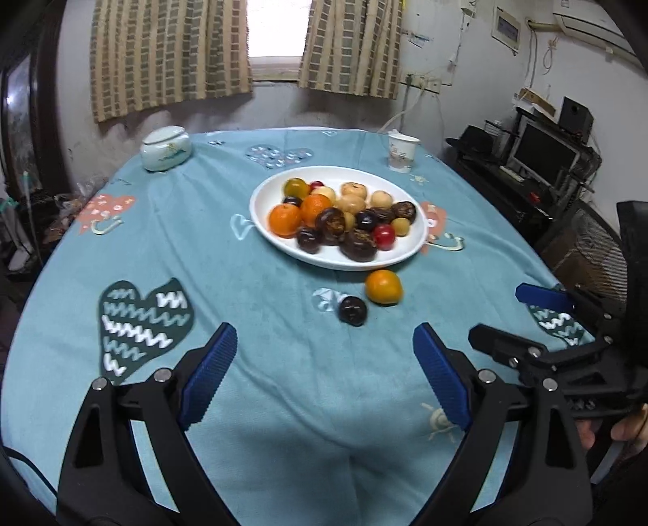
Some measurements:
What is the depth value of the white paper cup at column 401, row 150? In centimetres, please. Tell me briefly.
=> 49.7 cm, roughly.
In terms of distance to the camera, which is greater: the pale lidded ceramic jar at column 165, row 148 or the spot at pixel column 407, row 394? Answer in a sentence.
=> The pale lidded ceramic jar at column 165, row 148 is the farther one.
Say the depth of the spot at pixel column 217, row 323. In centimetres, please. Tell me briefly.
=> About 22.7 cm.
